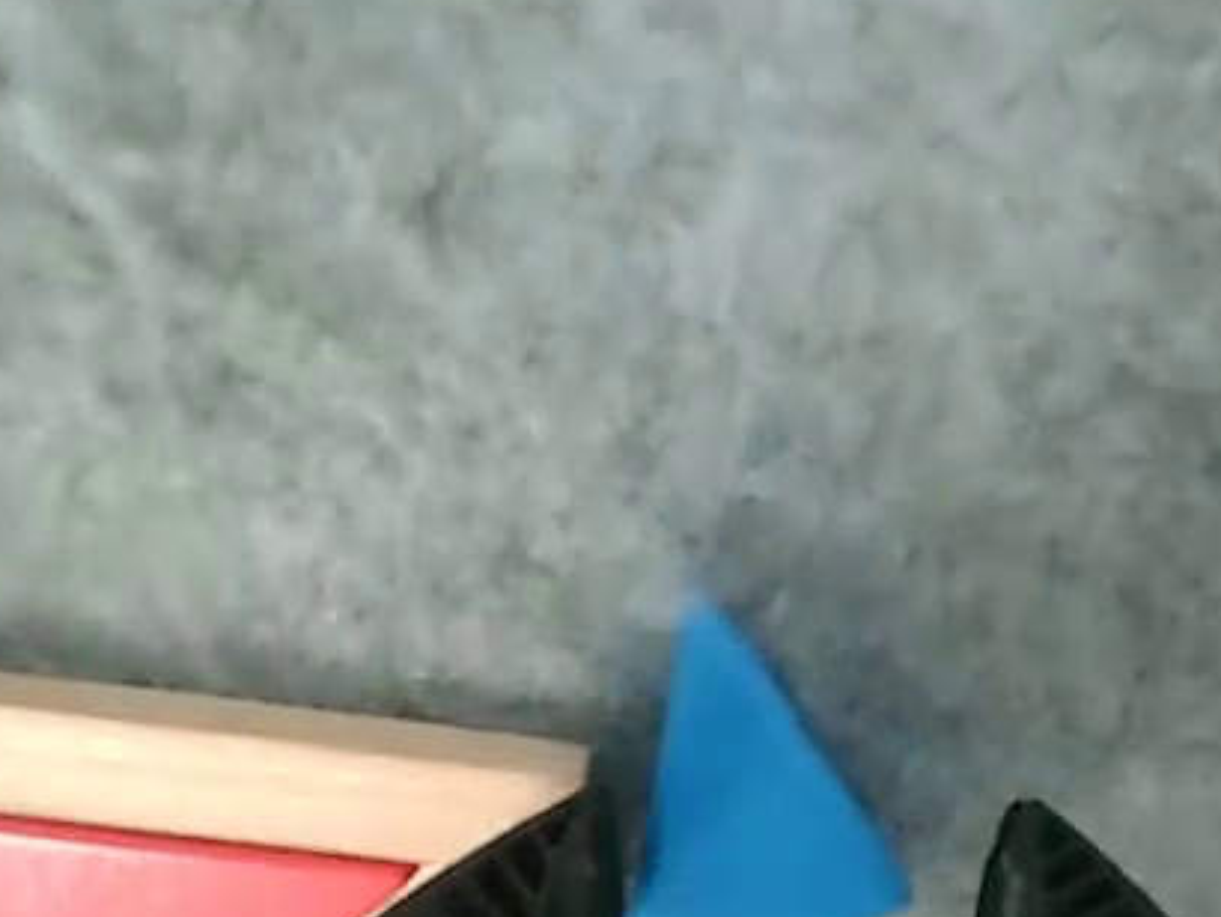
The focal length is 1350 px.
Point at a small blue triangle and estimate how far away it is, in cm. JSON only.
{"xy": [769, 864], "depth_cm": 12.1}
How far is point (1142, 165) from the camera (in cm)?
11.5
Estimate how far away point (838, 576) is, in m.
0.124
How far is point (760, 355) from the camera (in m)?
0.119
